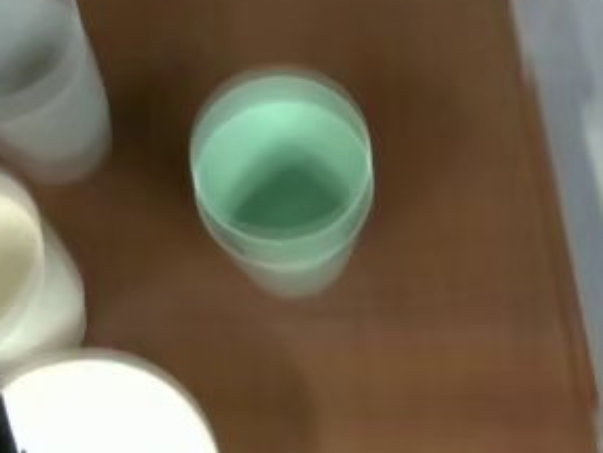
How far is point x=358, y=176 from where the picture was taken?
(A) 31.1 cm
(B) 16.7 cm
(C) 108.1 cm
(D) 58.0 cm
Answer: (A)
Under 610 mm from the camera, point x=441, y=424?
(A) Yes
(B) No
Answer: (A)
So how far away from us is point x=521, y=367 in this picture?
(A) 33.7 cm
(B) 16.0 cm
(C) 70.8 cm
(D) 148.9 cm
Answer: (A)
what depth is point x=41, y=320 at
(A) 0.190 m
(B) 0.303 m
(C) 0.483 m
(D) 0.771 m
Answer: (B)
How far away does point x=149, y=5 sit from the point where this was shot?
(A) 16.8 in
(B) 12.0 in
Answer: (A)
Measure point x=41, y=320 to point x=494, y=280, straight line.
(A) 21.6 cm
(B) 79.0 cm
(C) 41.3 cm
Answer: (A)
